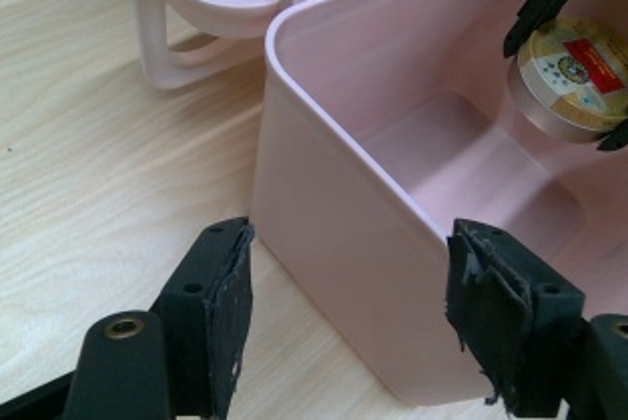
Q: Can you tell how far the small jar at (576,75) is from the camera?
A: approximately 22.3cm
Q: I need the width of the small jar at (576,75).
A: approximately 6.3cm
